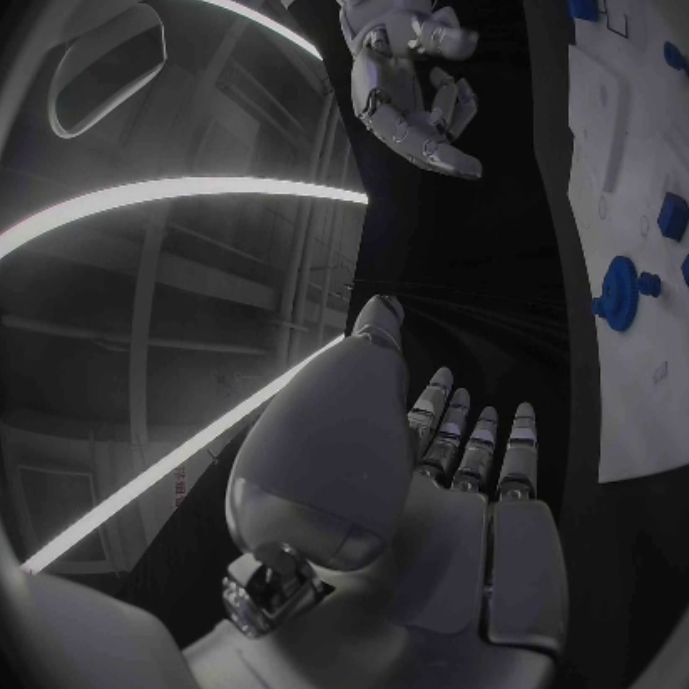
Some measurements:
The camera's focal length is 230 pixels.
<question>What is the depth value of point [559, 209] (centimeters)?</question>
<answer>About 29.3 cm.</answer>
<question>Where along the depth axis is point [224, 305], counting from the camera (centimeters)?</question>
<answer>I'd estimate 198.7 cm.</answer>
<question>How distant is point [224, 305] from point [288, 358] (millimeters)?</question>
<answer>About 737 mm apart.</answer>
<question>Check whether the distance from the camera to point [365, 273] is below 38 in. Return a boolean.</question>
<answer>false</answer>
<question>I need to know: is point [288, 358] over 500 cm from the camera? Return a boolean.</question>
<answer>false</answer>
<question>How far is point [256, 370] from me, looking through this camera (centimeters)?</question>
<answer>Looks like 232.7 cm.</answer>
